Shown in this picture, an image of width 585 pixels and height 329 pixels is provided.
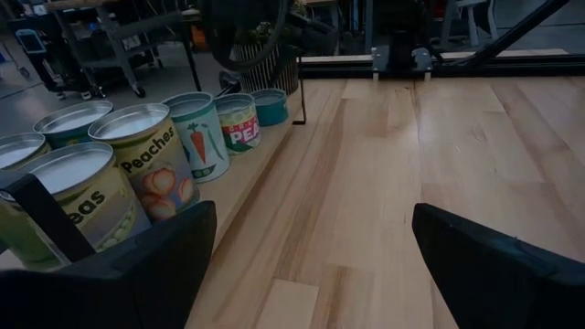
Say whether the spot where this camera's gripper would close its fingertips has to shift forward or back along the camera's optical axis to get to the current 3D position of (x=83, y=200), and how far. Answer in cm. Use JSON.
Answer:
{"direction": "forward", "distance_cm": 6.9}

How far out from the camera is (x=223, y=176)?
1.125 feet

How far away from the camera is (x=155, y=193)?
256 mm

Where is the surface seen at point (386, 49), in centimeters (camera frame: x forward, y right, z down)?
(72.4, 22.6, -28.9)

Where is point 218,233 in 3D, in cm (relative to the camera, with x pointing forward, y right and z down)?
(27.4, -7.1, 6.1)

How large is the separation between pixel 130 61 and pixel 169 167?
13.627 feet

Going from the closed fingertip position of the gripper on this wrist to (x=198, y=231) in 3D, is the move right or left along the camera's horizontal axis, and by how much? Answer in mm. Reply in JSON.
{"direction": "left", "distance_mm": 39}

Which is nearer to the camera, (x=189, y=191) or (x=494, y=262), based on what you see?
(x=494, y=262)

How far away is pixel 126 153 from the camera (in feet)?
0.756

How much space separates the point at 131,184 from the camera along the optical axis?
24.4 centimetres

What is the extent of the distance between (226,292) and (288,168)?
19.5cm

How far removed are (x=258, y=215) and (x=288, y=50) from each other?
0.193 meters

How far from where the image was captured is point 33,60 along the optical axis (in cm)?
334.9

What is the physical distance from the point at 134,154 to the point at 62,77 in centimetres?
426.0

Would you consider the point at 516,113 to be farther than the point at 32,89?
No

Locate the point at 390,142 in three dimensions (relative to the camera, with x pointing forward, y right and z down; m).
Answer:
(0.447, 0.146, -0.038)

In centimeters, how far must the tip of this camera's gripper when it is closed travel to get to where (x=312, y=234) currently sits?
21.2

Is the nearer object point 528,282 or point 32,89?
point 528,282

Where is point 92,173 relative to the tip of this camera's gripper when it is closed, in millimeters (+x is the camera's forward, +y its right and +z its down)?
(75, -137, -15)

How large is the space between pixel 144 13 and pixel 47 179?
13.490 feet

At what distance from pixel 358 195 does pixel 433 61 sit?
0.465m

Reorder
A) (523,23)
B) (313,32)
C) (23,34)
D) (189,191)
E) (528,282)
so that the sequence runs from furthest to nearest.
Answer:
(23,34) > (523,23) > (313,32) > (189,191) > (528,282)

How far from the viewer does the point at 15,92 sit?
377.2 centimetres

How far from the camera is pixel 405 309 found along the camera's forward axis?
0.787 ft

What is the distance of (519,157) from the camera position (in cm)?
38.4

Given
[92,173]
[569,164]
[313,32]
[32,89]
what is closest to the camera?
[92,173]

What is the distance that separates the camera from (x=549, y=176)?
0.349 m
